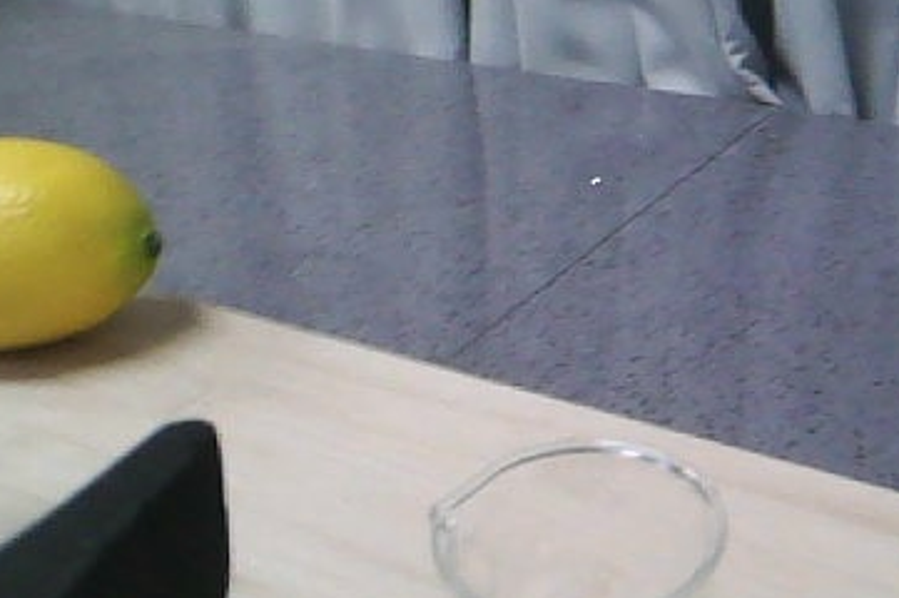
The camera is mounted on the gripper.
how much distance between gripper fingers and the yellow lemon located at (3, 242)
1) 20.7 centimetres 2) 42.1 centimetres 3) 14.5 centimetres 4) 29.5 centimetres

4

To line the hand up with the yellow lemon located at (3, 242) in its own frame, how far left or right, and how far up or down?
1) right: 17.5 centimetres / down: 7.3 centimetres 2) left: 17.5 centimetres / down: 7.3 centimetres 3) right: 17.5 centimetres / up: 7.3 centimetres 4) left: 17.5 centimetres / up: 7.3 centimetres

2

